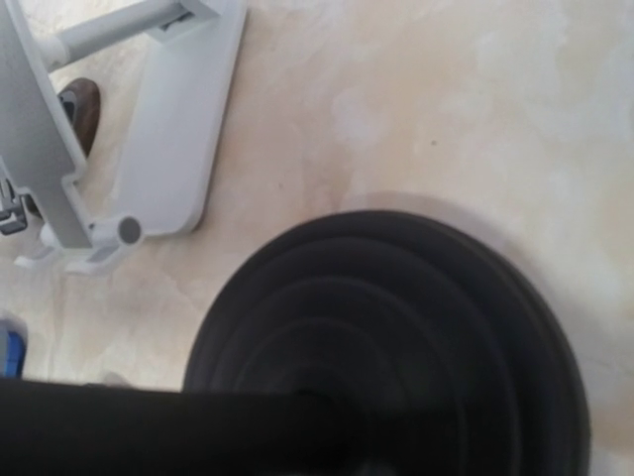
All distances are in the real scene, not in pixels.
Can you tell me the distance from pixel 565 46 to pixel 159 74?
19.3cm

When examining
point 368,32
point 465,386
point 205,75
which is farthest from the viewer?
point 205,75

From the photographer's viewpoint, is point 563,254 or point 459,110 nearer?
point 563,254

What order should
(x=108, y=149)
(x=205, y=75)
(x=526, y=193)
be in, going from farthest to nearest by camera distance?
(x=108, y=149) > (x=205, y=75) > (x=526, y=193)

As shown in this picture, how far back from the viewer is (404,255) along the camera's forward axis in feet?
0.354

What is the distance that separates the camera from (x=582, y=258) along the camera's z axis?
0.337 ft

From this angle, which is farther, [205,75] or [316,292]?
[205,75]

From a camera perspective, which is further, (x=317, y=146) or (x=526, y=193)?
(x=317, y=146)

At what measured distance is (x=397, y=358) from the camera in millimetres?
100

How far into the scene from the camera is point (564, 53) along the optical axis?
0.116 metres

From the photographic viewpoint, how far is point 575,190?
0.351ft

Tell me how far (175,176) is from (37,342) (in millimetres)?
139

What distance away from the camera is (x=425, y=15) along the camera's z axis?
0.147 m

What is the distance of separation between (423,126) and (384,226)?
39mm

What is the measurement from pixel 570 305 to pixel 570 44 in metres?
0.066

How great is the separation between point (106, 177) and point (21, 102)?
10.4cm

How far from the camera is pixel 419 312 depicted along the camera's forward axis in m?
0.100

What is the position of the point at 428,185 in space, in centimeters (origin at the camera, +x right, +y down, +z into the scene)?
(3.1, -1.4, 13.2)

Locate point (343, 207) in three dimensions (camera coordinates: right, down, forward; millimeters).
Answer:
(9, -9, 148)

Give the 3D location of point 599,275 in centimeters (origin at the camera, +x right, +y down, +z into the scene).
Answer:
(6.2, 0.8, 9.9)

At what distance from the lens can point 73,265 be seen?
0.151 metres

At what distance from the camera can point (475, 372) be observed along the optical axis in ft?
0.296
